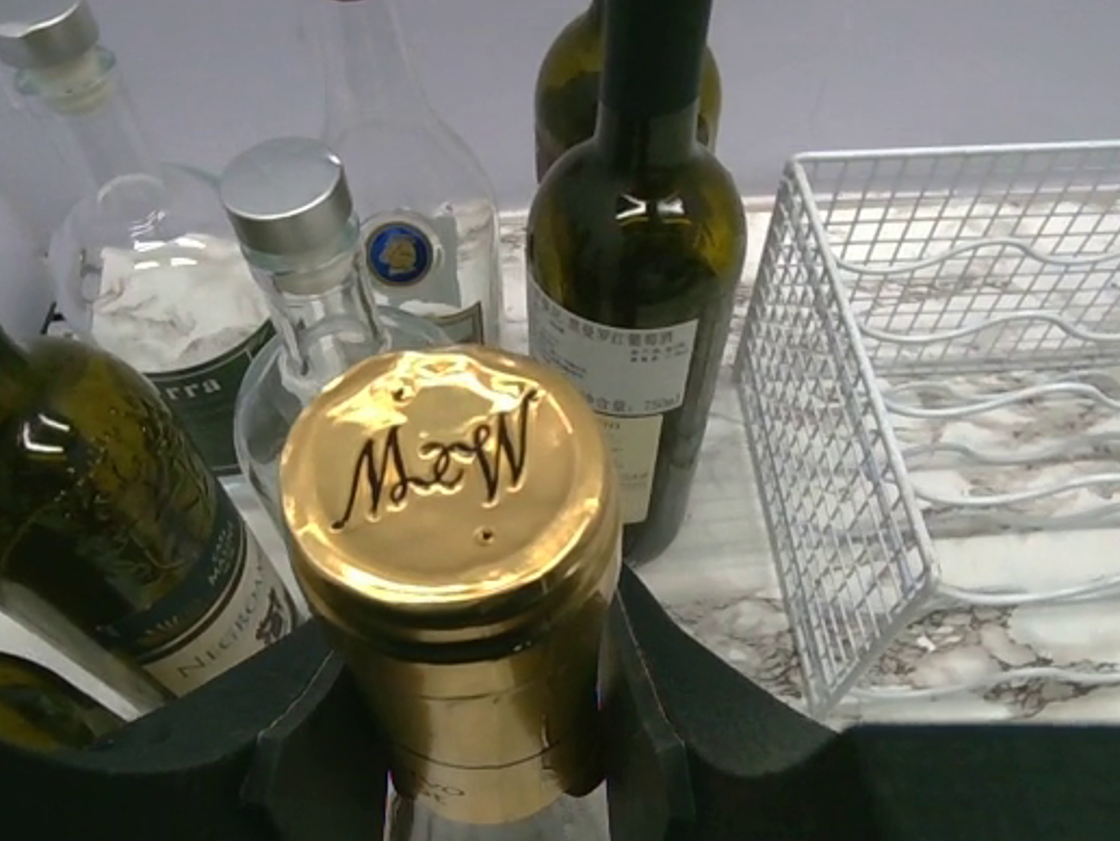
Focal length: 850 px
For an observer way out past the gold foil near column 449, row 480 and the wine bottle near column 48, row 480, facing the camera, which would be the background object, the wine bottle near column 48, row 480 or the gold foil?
the gold foil
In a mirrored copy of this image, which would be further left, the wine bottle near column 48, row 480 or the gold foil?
the gold foil
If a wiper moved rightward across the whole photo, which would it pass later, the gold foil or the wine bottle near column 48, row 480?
the gold foil
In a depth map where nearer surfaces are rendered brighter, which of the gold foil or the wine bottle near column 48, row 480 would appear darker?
the wine bottle
